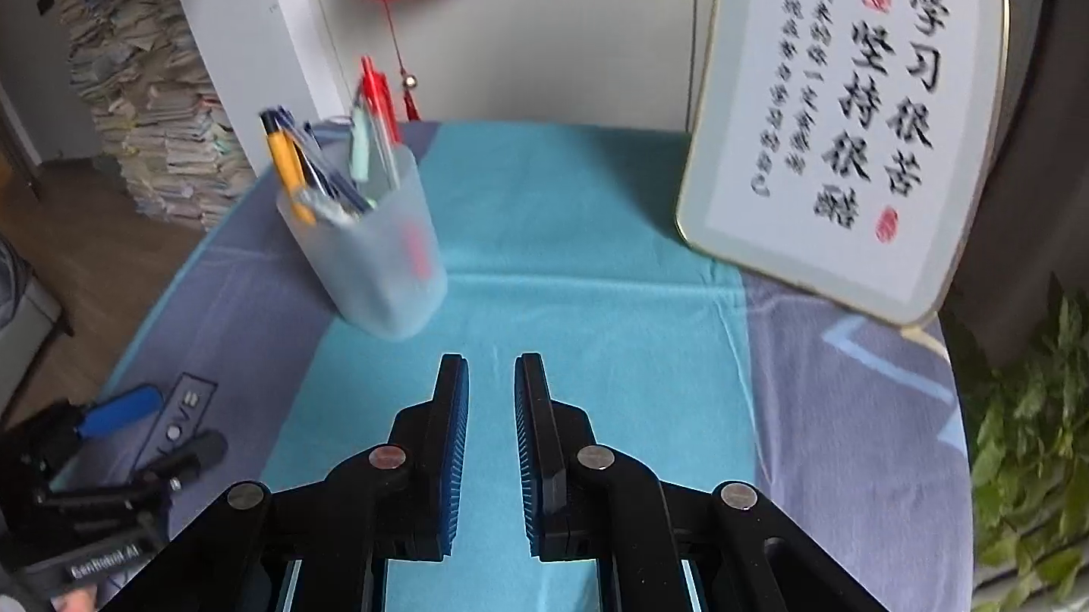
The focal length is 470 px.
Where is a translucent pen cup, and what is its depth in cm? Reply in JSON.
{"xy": [377, 264], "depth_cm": 23.1}
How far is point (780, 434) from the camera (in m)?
0.192
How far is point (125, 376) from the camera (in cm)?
26.8
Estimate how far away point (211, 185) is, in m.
1.098
